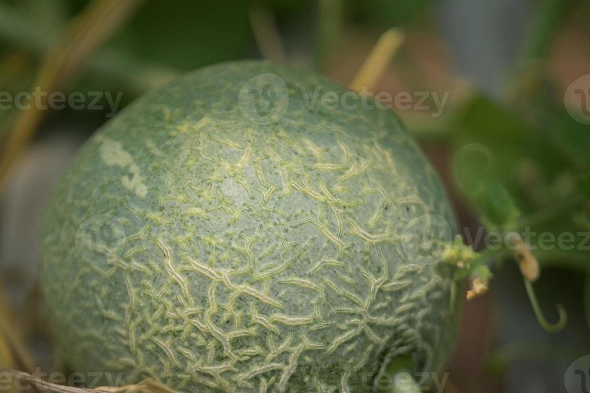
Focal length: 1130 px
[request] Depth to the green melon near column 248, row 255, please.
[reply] 0.361 metres
